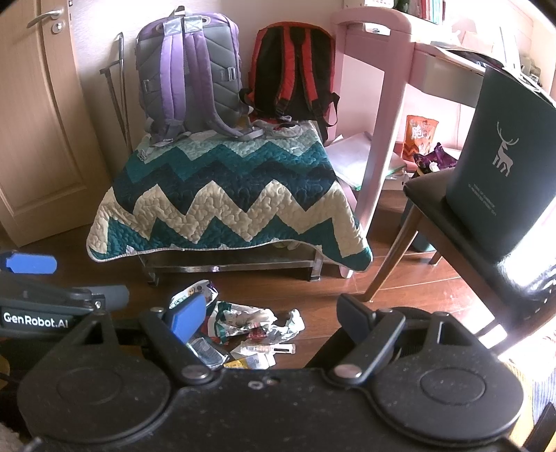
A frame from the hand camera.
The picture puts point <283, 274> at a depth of 34.1 inches.
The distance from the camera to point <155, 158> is 26.7 inches.
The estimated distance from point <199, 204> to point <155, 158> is 10.3 inches.
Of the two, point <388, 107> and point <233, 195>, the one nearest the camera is point <388, 107>.
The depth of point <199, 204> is 22.5 inches.
